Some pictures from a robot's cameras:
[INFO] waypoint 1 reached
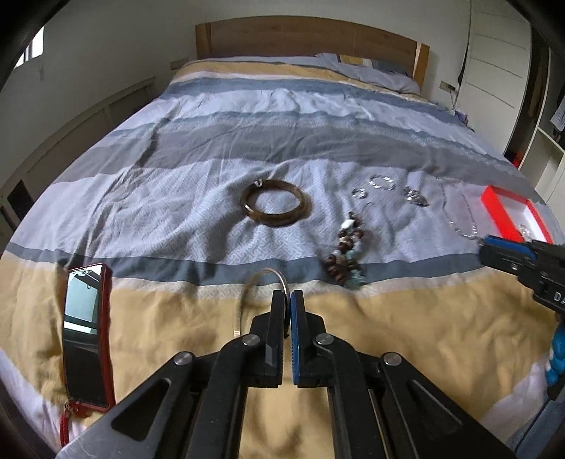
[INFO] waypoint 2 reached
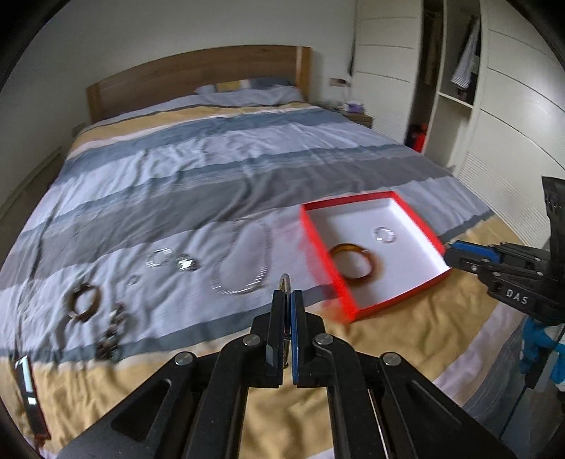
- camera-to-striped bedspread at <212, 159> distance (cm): 58.6
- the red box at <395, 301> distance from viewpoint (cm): 25.7
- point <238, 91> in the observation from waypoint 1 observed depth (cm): 67.1
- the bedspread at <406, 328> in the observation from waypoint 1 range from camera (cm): 15.7
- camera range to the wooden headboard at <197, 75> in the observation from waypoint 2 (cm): 117.8
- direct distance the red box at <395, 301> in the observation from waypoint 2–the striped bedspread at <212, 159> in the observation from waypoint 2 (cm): 58.9
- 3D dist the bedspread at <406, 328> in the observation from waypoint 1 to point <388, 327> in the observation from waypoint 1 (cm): 1.8
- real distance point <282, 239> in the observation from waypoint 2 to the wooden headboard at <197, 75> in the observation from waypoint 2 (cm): 162.2
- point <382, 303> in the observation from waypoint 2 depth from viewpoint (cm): 24.2
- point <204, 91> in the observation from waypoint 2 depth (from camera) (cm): 123.3
